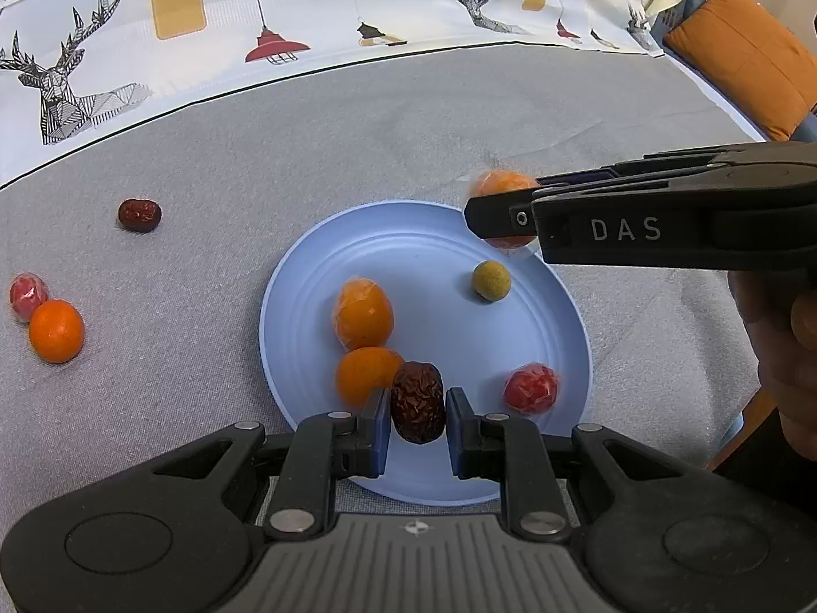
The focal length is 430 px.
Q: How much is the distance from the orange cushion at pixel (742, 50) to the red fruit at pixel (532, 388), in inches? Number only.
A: 53.9
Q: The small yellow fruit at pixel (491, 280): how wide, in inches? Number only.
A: 1.1
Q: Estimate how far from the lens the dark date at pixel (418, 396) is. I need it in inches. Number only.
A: 5.6
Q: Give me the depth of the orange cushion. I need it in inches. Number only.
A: 33.6
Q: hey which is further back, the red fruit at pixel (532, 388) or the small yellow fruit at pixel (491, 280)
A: small yellow fruit
